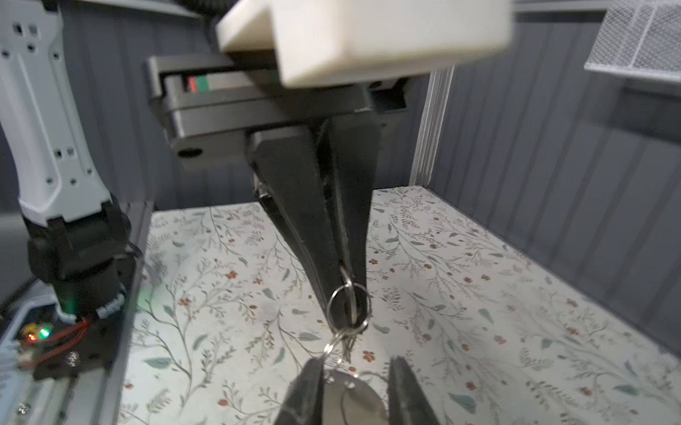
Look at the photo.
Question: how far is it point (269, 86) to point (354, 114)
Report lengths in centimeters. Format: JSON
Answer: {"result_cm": 3.1}

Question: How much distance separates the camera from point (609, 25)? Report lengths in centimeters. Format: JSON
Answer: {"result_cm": 40.0}

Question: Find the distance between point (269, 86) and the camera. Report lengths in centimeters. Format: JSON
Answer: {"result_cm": 10.4}

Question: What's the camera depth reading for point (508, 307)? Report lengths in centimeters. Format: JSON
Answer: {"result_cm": 50.2}

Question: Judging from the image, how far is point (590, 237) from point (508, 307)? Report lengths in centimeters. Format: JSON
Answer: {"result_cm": 22.9}

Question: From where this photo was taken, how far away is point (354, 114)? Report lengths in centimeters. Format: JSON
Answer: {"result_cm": 11.2}

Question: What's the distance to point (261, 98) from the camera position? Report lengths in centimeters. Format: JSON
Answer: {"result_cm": 10.2}

